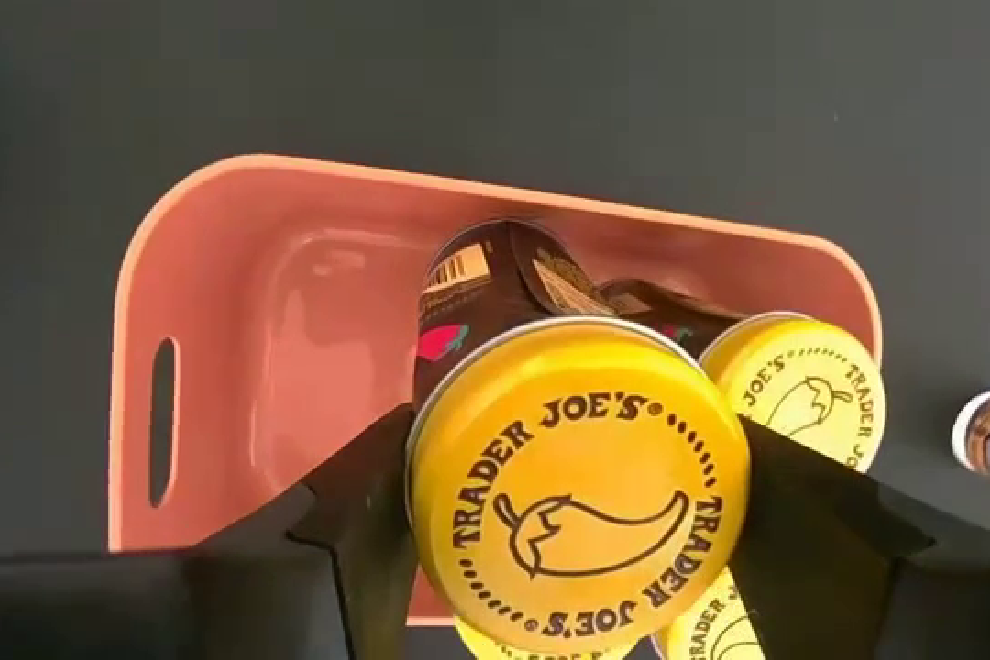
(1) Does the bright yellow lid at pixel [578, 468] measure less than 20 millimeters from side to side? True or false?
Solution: false
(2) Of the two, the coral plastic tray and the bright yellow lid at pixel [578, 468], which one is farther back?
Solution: the coral plastic tray
